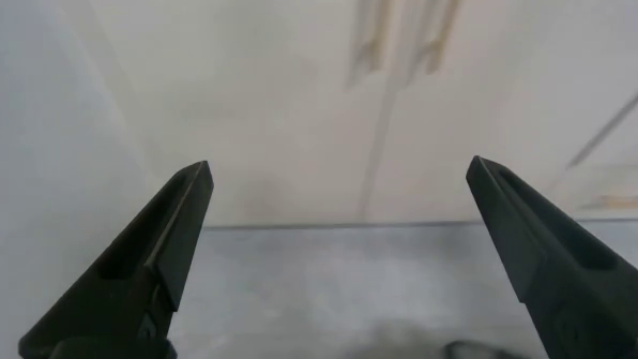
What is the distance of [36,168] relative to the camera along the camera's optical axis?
1.212ft

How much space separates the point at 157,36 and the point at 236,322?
58.0cm

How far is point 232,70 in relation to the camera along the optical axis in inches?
17.17

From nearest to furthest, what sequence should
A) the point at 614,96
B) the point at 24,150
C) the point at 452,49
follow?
the point at 24,150
the point at 452,49
the point at 614,96

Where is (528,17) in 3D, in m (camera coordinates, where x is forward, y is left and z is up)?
(0.401, -0.238, 0.183)

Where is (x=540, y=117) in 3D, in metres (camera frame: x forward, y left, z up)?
(0.529, -0.333, 0.093)

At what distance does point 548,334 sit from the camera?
0.287 ft

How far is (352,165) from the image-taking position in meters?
0.585

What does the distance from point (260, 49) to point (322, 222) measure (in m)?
0.400

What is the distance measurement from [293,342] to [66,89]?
1.984ft

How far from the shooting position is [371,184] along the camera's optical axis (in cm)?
63.1

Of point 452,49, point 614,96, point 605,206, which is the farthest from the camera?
point 605,206

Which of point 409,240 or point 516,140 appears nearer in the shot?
point 516,140

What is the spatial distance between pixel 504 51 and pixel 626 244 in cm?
78.0

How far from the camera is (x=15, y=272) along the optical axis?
0.350 m

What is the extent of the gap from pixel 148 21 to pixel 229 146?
20.3cm

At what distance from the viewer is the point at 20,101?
0.349 m

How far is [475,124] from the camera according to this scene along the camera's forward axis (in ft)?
1.740

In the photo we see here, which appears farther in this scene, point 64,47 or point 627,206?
point 627,206

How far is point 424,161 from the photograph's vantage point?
1.935ft

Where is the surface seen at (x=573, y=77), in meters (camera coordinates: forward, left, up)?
(0.475, -0.343, 0.137)

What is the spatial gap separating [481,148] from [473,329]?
0.433 m
